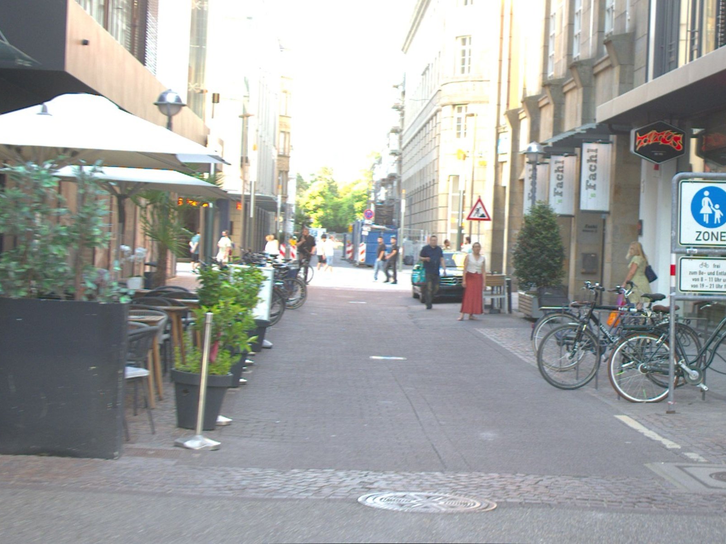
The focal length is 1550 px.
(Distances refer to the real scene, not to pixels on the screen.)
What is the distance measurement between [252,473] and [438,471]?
126cm

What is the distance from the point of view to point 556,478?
10392mm

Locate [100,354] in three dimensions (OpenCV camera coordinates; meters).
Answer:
(-1.68, 0.53, 9.97)

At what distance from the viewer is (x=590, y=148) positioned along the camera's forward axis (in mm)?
37119

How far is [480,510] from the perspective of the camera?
8.78m

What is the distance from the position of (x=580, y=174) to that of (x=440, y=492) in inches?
1143

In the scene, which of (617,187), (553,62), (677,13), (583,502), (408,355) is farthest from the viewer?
(553,62)

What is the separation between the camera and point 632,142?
32.7 meters

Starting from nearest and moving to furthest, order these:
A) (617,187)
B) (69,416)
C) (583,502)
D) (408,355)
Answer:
(583,502), (69,416), (408,355), (617,187)

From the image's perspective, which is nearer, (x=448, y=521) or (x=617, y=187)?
(x=448, y=521)

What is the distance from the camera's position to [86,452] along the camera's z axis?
999cm

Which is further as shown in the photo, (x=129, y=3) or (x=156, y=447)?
(x=129, y=3)

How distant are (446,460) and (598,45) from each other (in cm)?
3116

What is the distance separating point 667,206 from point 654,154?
296 centimetres

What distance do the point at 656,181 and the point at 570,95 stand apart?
41.5 feet

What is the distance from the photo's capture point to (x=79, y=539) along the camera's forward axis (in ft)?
24.9

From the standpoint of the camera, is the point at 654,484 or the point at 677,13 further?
the point at 677,13

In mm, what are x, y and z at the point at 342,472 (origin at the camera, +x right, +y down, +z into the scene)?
(-138, 1331, 10414)

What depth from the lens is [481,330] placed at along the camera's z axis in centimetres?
2926

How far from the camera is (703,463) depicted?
1126 cm

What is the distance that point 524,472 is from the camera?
1071 cm

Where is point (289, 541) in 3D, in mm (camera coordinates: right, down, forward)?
(-363, 1325, 7690)

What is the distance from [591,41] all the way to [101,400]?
1325 inches
